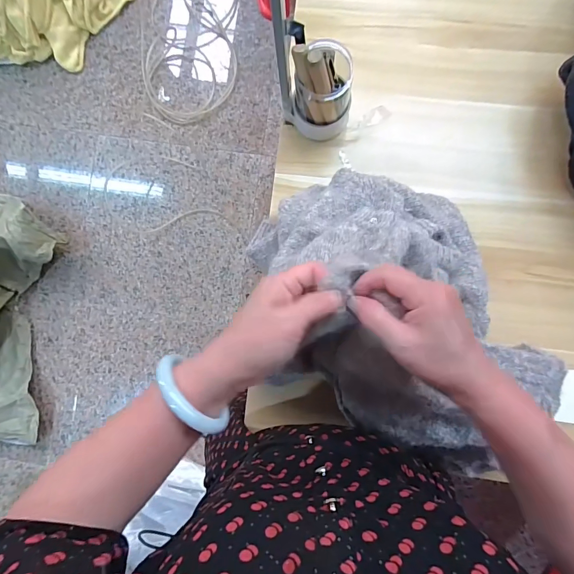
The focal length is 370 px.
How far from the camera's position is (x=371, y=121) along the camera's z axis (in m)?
0.538

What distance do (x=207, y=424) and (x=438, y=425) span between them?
293 mm

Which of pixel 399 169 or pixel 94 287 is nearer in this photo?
pixel 399 169

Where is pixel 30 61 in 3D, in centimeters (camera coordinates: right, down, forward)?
(-90.8, -79.8, 130.4)

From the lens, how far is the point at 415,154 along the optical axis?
57.0 centimetres

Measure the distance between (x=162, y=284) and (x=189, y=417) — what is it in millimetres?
1110

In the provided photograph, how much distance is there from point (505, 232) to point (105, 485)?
0.574 metres

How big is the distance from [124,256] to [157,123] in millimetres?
483

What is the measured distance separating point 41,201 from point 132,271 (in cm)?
43.1

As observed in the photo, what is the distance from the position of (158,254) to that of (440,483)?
113.3 cm

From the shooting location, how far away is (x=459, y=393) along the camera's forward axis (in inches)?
10.10

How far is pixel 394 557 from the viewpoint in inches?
8.38

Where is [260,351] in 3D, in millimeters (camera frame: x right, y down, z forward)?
(-18, 44, 251)

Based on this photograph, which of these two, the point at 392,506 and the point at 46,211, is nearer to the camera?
the point at 392,506

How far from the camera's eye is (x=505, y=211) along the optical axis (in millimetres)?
542

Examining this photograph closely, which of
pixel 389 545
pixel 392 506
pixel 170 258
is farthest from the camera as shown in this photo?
pixel 170 258

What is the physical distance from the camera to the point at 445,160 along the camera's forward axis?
56.7 centimetres

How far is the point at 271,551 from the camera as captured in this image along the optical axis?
0.210 meters

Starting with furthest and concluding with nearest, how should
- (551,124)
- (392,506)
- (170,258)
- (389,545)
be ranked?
(170,258), (551,124), (392,506), (389,545)

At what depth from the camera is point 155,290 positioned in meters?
1.299

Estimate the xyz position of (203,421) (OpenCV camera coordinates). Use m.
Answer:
(-0.060, 0.096, 0.263)

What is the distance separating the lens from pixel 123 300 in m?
1.307

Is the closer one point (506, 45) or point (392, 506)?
point (392, 506)
